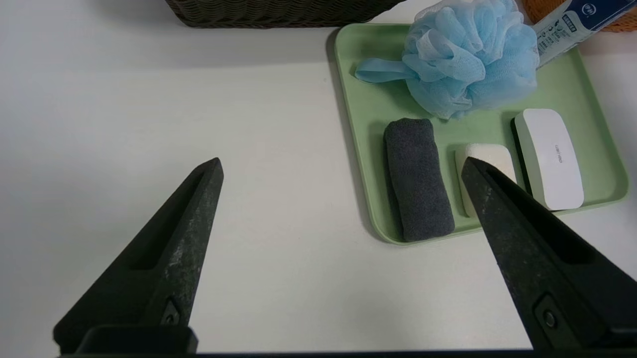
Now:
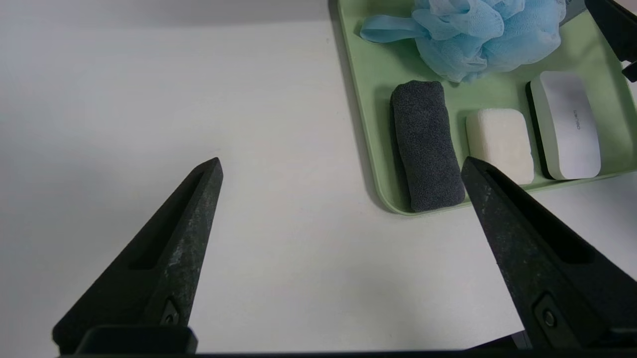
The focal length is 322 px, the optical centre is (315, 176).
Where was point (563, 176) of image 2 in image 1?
[548, 207]
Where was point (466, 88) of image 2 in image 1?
[454, 125]
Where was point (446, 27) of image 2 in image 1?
[433, 70]
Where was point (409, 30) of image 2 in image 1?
[400, 72]
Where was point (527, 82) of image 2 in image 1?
[511, 119]
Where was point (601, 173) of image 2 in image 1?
[585, 204]
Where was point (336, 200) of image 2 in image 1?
[332, 230]
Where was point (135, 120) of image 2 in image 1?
[144, 154]
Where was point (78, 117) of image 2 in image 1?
[91, 150]
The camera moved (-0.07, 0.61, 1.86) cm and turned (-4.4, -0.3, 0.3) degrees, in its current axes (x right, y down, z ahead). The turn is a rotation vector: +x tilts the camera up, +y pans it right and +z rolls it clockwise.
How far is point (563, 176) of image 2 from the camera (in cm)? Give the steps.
In image 1: (548, 207)
Lens distortion: small
Without the rotation = (548, 207) rotated by (4.4, 0.3, -0.3) degrees = (550, 181)
Parallax in x = 550 - 563 = -13 px
Pixels from centre = 550 - 315 = 235 px
Depth = (focal length * move right - pixels from centre * move ahead) / parallax = (322 * (-0.07) - 235 * 1.86) / (-13) = (-22.54 - 437.1) / (-13) = -459.64 / (-13) = 35.4 cm
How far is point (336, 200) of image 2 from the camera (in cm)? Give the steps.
In image 1: (332, 230)
Lens distortion: small
Without the rotation = (332, 230) rotated by (4.4, 0.3, -0.3) degrees = (334, 205)
Parallax in y = 205 - 200 = 5 px, too small to triangulate
Estimated depth ~ 31.8 cm
